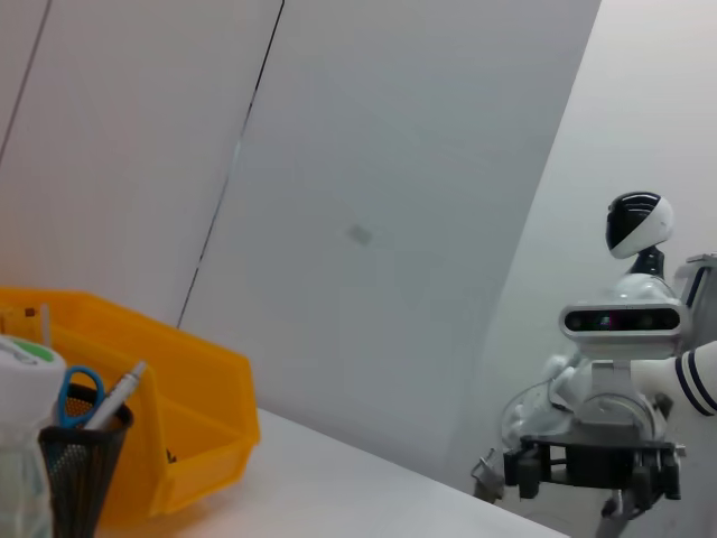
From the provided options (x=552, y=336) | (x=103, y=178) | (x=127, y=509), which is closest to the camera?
(x=127, y=509)

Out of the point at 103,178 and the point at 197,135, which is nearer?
the point at 103,178

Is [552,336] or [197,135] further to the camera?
[552,336]

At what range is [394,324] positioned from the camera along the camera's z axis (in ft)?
2.94

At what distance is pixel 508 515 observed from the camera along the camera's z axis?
786mm

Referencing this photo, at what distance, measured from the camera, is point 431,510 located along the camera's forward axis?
725mm

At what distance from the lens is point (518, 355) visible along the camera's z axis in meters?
2.57

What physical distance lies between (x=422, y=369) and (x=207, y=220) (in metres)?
0.35

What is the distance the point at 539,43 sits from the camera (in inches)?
34.28

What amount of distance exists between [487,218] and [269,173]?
0.30 meters

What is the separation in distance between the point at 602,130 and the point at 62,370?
2661mm

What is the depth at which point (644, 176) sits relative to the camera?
2.58 meters

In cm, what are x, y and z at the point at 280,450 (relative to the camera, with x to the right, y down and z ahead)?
(-7.8, 19.7, 75.7)

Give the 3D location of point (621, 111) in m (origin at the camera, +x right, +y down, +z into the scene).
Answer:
(1.018, -0.605, 2.596)

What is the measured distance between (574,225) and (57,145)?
2.22m

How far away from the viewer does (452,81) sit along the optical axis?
89.0 centimetres

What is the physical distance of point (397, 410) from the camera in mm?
894

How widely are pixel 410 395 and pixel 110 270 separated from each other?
403mm

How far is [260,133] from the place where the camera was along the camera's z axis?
3.082 ft

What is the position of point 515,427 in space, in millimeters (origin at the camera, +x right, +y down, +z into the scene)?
(465, 440, 1936)

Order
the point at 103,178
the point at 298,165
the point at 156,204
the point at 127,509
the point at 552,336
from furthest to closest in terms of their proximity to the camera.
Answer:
the point at 552,336
the point at 298,165
the point at 156,204
the point at 103,178
the point at 127,509

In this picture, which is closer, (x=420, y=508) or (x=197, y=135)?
(x=420, y=508)

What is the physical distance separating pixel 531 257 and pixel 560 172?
34.2 centimetres
